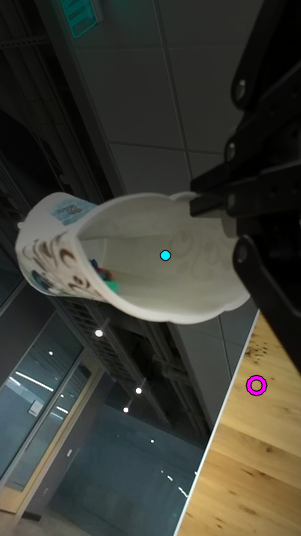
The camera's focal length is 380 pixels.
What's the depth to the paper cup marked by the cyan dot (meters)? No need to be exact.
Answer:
0.2 m.
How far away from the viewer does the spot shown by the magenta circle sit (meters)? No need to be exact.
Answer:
I'd estimate 1.6 m.
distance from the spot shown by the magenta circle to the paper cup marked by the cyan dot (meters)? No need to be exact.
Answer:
Looks like 1.6 m.
